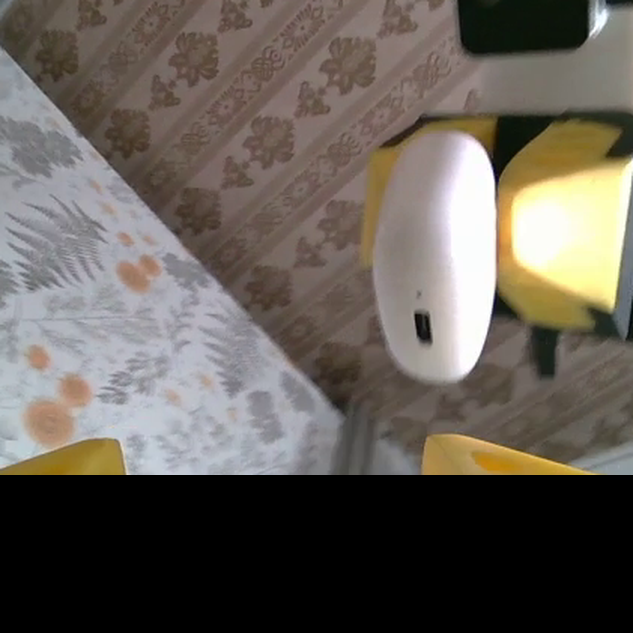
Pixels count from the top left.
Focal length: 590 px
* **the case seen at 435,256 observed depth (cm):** 10.5
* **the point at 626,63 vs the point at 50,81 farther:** point at 50,81
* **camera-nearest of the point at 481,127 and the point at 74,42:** point at 481,127
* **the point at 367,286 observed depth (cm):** 76.8
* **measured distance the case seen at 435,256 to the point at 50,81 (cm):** 80.0
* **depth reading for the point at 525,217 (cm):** 12.6
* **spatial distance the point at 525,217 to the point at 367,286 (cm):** 64.6
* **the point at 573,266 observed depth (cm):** 12.9
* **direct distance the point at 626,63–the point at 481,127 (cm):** 4.9
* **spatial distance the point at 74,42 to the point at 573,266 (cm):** 77.4
